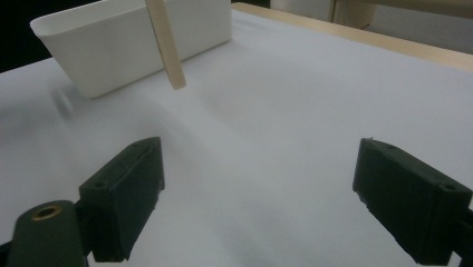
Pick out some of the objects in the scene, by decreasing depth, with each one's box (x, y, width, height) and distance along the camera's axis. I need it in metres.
white plastic bin: [30, 0, 201, 98], 0.309 m
wooden stick: [146, 0, 40, 89], 0.184 m

